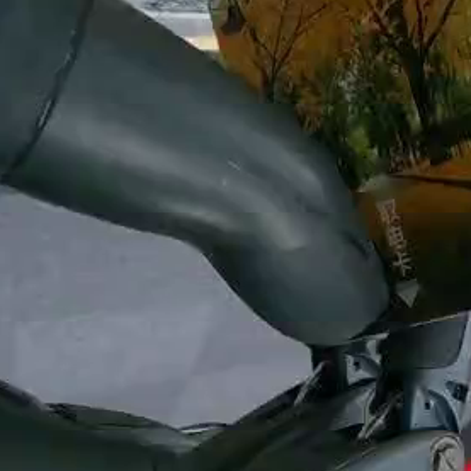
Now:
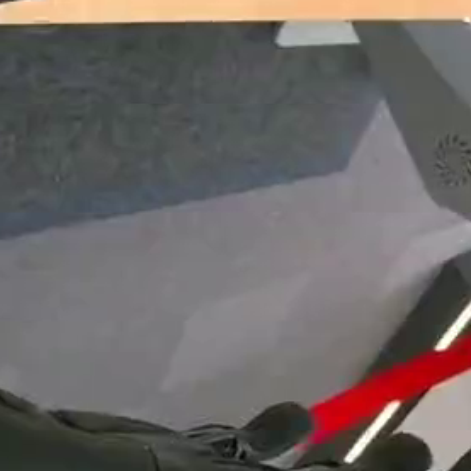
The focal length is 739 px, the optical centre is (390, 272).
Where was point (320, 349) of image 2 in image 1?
out of view
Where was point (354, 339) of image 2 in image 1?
out of view
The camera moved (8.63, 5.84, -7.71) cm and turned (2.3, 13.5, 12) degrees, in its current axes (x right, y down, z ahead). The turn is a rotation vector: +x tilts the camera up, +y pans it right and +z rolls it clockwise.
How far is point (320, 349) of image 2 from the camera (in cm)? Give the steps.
Match in image 1: out of view, so can't triangulate
Depth by eye ≈ 377.4 cm
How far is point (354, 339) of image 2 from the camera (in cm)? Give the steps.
Match in image 1: out of view, so can't triangulate
Depth by eye ≈ 399.7 cm
